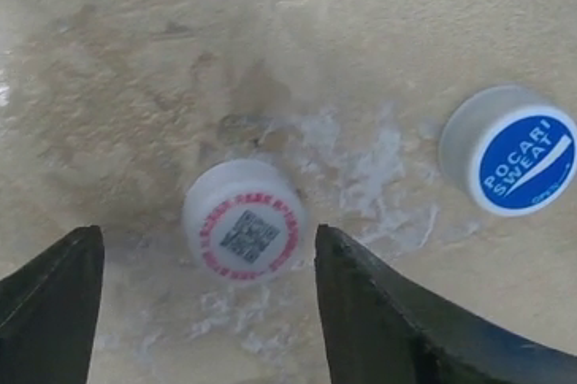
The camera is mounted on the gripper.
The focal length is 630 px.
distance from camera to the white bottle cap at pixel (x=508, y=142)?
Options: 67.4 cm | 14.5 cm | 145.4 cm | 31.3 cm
14.5 cm
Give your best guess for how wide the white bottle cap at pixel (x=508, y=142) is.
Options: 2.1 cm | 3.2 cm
3.2 cm
